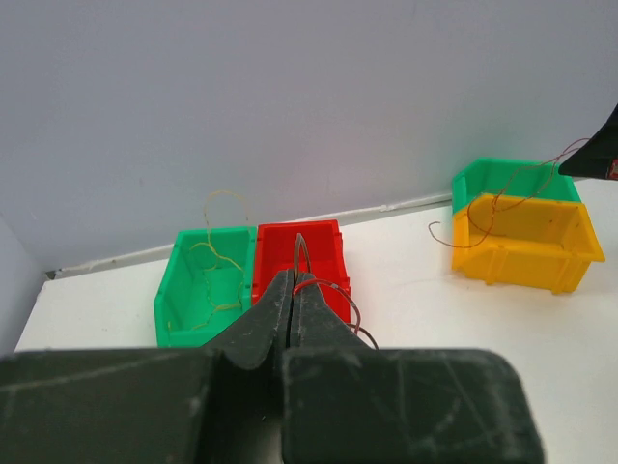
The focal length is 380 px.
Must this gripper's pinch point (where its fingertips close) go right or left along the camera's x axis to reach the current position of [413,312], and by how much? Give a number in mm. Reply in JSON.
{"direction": "right", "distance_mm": 147}

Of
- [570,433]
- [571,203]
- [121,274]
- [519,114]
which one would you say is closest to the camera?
[570,433]

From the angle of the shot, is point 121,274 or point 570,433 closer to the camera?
point 570,433

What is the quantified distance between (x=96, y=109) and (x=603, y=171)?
63.7 centimetres

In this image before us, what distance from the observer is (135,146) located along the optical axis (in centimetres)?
55.6

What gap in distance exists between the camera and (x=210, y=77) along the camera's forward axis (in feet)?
1.70

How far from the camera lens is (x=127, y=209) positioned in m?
0.62

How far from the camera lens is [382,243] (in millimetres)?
637

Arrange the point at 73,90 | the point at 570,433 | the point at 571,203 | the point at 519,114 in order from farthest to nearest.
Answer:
the point at 519,114 > the point at 571,203 > the point at 73,90 > the point at 570,433

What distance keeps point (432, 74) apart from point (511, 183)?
251 millimetres

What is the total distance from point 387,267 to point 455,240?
112 millimetres

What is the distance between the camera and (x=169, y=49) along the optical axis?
1.591 feet

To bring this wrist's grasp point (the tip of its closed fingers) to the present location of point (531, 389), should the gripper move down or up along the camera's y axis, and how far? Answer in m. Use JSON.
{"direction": "down", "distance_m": 0.157}

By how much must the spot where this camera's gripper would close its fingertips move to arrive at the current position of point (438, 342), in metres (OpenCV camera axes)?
(0.169, 0.119, 0.334)

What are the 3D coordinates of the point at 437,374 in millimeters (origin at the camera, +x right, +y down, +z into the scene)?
(11, 12, 33)

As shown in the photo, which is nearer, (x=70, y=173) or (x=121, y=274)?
(x=70, y=173)

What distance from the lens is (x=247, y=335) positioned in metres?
0.09

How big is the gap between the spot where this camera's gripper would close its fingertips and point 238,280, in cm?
45.1

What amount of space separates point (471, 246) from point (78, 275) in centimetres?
64.5

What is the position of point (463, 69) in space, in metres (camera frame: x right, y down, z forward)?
(0.237, -0.264, 0.588)

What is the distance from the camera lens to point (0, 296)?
54.2 centimetres

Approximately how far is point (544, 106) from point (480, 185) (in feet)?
0.56

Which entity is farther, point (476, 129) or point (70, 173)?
point (476, 129)

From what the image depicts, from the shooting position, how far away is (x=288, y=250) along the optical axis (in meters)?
0.58

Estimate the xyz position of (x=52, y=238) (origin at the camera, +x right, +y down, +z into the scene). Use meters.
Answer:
(-0.430, 0.001, 0.621)

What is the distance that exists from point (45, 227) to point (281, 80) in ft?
1.46

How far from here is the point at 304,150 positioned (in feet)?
2.03
